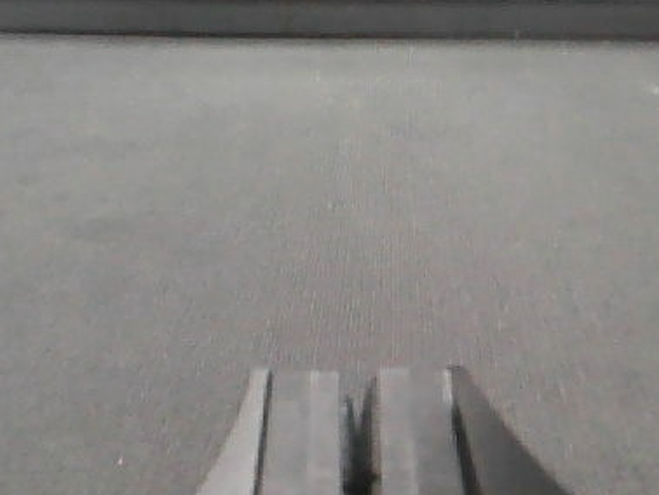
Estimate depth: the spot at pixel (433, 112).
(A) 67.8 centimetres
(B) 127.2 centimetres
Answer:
(A)
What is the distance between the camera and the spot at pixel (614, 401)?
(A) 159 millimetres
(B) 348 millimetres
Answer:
(B)
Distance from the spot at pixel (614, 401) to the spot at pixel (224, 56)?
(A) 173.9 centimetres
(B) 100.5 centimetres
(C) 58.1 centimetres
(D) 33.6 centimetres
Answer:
(C)
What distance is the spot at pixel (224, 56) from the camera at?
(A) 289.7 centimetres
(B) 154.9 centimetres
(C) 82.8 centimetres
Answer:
(C)
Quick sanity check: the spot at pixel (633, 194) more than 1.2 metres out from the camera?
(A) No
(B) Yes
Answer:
(A)
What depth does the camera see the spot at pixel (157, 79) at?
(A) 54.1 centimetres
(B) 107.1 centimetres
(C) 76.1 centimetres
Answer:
(C)
